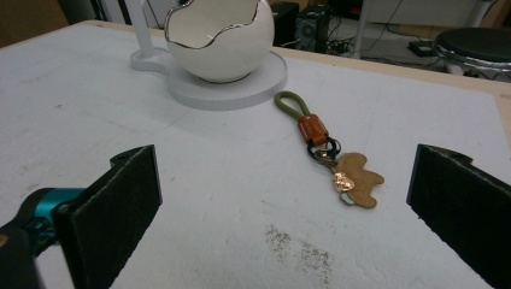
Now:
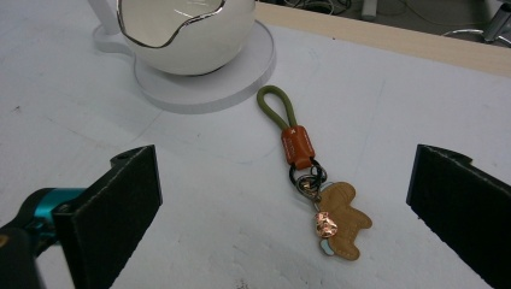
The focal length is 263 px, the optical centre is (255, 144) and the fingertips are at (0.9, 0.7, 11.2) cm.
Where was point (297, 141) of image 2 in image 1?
[312, 125]
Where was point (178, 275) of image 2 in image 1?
[211, 223]
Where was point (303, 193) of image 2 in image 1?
[320, 161]
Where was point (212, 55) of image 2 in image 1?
[238, 63]
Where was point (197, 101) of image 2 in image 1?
[224, 98]
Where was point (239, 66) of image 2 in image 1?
[258, 77]
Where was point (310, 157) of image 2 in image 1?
[325, 134]
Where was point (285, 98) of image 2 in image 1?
[298, 98]
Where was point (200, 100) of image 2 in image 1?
[227, 98]
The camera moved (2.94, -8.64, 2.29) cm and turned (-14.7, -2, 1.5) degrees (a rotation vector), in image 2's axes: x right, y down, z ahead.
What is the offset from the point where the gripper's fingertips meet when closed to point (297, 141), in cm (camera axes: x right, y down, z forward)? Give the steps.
Same point in image 1: (312, 125)
Lens distortion: small
Corrected for the turn = (312, 125) rotated by (14.7, 2, -1.5) degrees = (324, 52)
Disparity in y = 52 − 141 = -89 px
Pixels from centre = 52 − 144 = -92 px
Depth = (focal length × move down − pixels from centre × move ahead) / disparity = (263 × (-8.64) − (-92) × 2.29) / (-89) = (-2272.32 − (-210.68)) / (-89) = -2061.64 / (-89) = 23.2 cm
Right of the camera = (x − centre x) × depth / focal length = (297 − 255) × 23.2 / 263 = 3.7 cm
Down from the camera = (y − centre y) × depth / focal length = (141 − 144) × 23.2 / 263 = -0.3 cm
Offset = (right, down, depth) − fingertips = (3.7, -0.3, 23.2) − (0.9, 0.7, 11.2) = (2.8, -1.0, 12.0) cm
Between the fingers? no
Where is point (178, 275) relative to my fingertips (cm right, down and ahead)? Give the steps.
Same point in image 1: (211, 223)
Lens distortion: small
Corrected for the turn = (211, 223) rotated by (14.7, 2, -1.5) degrees = (223, 154)
Disparity in y = 154 − 275 = -121 px
Pixels from centre = 154 − 144 = 10 px
Depth = (focal length × move down − pixels from centre × move ahead) / disparity = (263 × (-8.64) − 10 × 2.29) / (-121) = (-2272.32 − 22.9) / (-121) = -2295.22 / (-121) = 19.0 cm
Right of the camera = (x − centre x) × depth / focal length = (178 − 255) × 19.0 / 263 = -5.6 cm
Down from the camera = (y − centre y) × depth / focal length = (275 − 144) × 19.0 / 263 = 9.5 cm
Offset = (right, down, depth) − fingertips = (-5.6, 9.5, 19.0) − (0.9, 0.7, 11.2) = (-6.5, 8.8, 7.8) cm
Between the fingers? no
